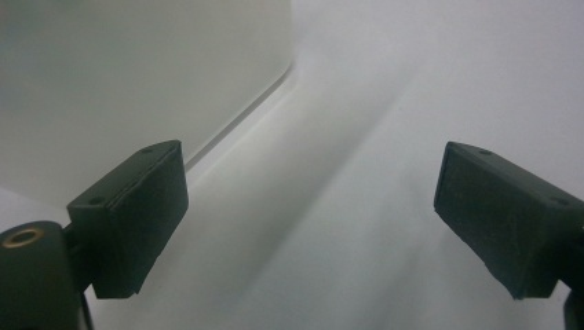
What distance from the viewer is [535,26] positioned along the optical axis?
0.525ft

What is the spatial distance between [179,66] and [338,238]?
8.6cm

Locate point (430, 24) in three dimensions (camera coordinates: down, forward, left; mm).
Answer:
(-82, 173, -80)

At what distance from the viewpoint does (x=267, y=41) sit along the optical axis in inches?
5.31

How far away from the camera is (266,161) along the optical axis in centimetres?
13.9

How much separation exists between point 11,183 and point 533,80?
21.3cm

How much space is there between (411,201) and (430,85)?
6.5cm

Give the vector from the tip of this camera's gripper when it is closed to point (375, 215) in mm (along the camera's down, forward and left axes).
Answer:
(24, 11, -28)

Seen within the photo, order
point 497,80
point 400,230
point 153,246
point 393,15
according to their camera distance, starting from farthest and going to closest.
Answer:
point 393,15
point 497,80
point 400,230
point 153,246

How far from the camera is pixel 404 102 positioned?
0.477 ft

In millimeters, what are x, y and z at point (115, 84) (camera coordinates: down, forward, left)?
(-25, 91, 54)

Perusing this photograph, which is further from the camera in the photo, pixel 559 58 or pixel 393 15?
pixel 393 15

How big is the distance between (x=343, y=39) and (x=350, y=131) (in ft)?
0.22

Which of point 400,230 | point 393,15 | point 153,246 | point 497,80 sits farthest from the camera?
point 393,15

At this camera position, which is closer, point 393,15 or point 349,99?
point 349,99

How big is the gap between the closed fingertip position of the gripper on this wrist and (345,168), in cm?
3.0

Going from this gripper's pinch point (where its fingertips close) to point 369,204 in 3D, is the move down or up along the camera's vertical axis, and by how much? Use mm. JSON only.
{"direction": "down", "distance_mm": 20}

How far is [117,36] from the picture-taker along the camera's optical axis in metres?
0.08

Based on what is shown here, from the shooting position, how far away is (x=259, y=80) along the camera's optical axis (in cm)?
14.6

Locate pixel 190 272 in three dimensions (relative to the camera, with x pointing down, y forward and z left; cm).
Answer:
(4.2, 11.7, 4.0)

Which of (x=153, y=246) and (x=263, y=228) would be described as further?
(x=263, y=228)

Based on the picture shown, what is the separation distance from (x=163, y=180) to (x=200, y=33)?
0.179 ft

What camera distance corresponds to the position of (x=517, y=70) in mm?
146

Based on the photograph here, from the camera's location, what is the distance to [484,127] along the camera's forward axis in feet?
0.43

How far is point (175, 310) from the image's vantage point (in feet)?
0.36

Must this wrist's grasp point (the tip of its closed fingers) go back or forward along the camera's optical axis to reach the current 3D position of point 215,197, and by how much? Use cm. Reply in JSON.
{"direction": "forward", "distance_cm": 2.5}

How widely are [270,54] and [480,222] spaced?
111 mm
